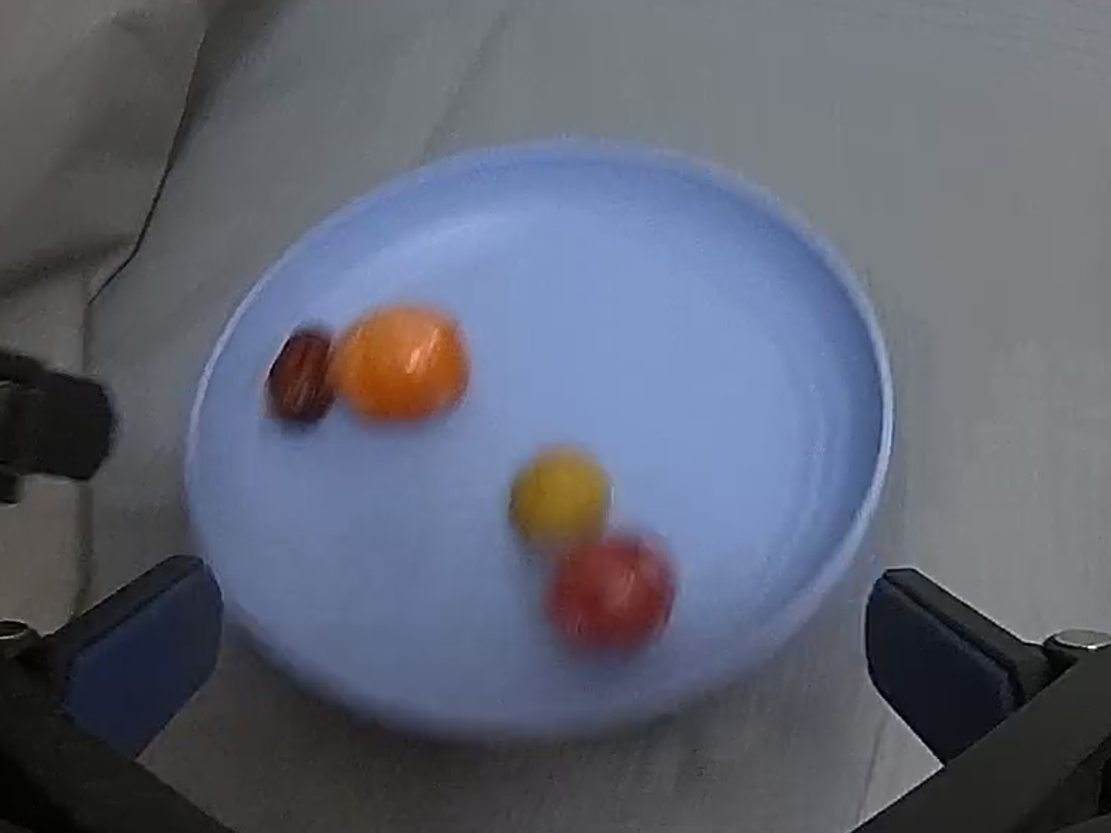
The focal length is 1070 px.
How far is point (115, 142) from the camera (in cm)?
36.1
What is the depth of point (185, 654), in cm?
11.9
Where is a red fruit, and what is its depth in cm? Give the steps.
Location: (612, 588)
Opposite edges: (548, 591), (674, 591)
Size in pixels = 674 - 548 = 126 px
Real size ≈ 3.1 cm
Distance = focal length * real size / size in pixels = 1070 * 3.1 / 126 = 26.3 cm
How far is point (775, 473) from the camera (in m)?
0.284
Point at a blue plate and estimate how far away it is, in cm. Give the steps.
Location: (643, 312)
Opposite edges: (187, 468), (892, 413)
Size in pixels = sqrt((892 - 187)^2 + (468 - 413)^2) = 707 px
Real size ≈ 19.6 cm
Distance = focal length * real size / size in pixels = 1070 * 19.6 / 707 = 29.7 cm
